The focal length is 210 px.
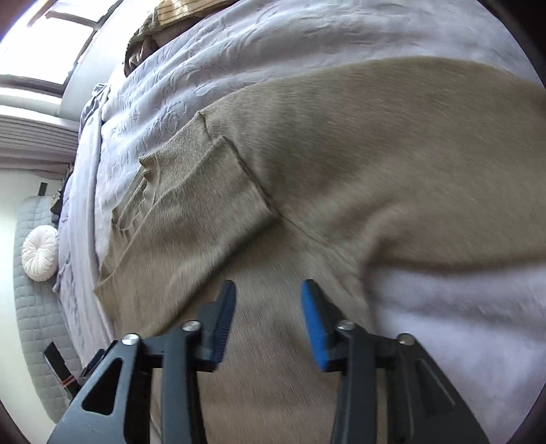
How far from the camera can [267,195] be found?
5.43 inches

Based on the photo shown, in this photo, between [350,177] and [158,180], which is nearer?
[350,177]

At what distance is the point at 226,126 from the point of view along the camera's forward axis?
155mm

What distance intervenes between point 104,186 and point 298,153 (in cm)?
43.9

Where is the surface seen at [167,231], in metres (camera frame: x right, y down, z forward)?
(-0.101, -0.003, 0.193)

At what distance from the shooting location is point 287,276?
13.2cm

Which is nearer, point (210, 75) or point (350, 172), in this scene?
point (350, 172)

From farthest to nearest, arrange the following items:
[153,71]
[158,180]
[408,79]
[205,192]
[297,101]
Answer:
1. [153,71]
2. [158,180]
3. [205,192]
4. [297,101]
5. [408,79]

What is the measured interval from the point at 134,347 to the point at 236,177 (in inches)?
4.91

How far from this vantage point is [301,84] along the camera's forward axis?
0.425 ft

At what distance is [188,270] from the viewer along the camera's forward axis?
176 millimetres

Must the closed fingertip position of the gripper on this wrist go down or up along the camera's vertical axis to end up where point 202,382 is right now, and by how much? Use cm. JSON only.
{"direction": "down", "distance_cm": 10.3}

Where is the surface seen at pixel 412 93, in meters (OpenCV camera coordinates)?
(0.091, -0.090, 0.087)

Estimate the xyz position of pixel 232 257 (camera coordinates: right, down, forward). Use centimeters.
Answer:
(-2.7, 1.6, 15.2)

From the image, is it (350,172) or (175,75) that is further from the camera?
(175,75)

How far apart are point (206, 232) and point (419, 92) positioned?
0.617 ft

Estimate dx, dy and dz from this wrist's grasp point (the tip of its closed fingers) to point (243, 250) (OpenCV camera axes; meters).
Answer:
(-0.019, -0.026, 0.018)

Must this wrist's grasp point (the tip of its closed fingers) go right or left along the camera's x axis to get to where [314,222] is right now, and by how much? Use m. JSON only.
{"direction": "right", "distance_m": 0.027}

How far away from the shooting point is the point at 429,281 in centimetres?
8.8

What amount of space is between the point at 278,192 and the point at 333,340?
9.4 cm

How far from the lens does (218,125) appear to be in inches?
6.26

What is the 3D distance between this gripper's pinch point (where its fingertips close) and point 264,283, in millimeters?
11

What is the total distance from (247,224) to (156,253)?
0.420ft

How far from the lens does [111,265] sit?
12.12 inches

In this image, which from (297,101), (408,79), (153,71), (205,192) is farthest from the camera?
(153,71)

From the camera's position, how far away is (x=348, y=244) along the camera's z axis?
4.73 inches

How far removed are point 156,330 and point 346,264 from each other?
8.41 inches
